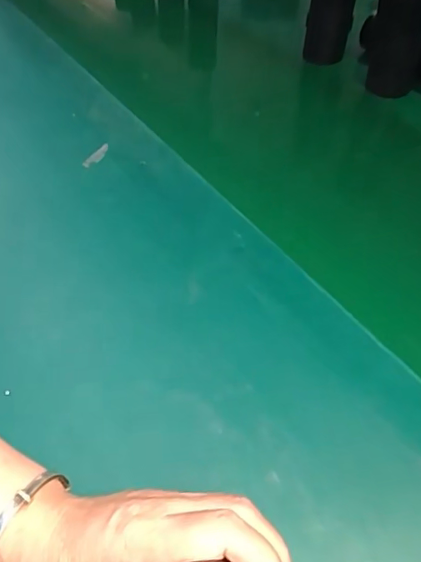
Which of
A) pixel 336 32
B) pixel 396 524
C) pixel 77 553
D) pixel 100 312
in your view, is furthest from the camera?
pixel 336 32

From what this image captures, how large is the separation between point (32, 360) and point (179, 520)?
0.728 feet

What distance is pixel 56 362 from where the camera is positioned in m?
0.399

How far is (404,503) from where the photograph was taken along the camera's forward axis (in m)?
0.325

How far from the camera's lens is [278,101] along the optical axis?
5.306ft

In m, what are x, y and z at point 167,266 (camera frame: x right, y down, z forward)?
(-0.039, -0.014, 0.454)

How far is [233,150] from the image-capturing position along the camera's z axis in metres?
1.972

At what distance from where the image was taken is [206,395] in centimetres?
36.3

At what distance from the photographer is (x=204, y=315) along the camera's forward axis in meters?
0.412

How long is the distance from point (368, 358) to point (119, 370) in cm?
18.7

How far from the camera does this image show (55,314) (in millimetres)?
435

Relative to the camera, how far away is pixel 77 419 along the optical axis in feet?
1.184

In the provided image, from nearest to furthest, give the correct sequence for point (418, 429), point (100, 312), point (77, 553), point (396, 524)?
point (77, 553), point (396, 524), point (418, 429), point (100, 312)

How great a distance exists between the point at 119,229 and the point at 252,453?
25.3 cm

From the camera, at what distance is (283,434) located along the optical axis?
349mm

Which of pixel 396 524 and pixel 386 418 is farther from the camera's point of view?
pixel 386 418

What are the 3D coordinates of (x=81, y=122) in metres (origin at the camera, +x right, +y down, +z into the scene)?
(-0.159, -0.195, 0.601)

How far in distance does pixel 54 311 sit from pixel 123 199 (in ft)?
0.478

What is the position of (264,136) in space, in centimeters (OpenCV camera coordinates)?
(19.0, -50.8, 173.7)

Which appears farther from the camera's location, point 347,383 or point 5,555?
point 347,383

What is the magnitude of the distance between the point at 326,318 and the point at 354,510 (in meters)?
0.137

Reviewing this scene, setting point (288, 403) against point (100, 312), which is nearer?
point (288, 403)

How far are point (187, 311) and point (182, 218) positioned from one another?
0.368ft
